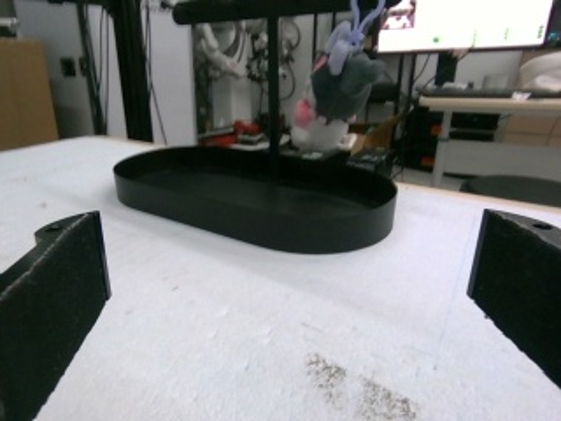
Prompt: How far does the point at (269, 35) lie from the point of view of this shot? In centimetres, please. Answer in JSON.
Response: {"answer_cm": 37.4}

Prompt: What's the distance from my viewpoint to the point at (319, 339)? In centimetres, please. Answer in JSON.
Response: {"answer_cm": 19.8}

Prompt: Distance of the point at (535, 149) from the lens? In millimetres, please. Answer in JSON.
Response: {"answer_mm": 1640}

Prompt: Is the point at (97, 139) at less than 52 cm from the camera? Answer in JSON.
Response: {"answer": false}

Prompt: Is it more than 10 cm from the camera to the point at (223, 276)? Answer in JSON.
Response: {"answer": true}

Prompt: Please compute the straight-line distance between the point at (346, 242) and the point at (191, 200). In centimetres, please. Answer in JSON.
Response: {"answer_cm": 12.8}

